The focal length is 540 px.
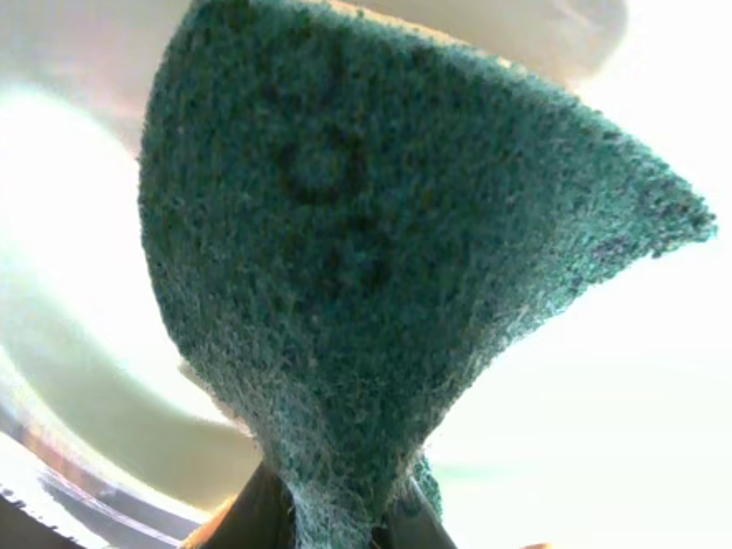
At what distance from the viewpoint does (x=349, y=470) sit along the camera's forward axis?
70 millimetres

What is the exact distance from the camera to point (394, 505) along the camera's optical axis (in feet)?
0.22

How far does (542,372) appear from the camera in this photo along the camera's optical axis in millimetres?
126

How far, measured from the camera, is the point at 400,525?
6.4 centimetres

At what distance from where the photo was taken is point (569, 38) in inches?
3.26

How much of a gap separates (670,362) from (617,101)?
0.236 feet

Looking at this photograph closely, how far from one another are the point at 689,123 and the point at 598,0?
0.03 meters

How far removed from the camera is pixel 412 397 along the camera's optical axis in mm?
71

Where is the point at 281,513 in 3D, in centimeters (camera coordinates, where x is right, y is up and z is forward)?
(-1.1, -3.0, 6.6)

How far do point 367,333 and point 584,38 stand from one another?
5.6cm

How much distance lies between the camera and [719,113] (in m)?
0.10

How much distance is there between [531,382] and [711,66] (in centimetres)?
7.2

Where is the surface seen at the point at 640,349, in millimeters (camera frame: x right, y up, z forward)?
(63, -17, 127)

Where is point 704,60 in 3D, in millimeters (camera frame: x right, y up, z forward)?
(54, 34, 89)

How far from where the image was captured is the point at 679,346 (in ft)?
0.42

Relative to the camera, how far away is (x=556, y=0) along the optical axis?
0.08 metres
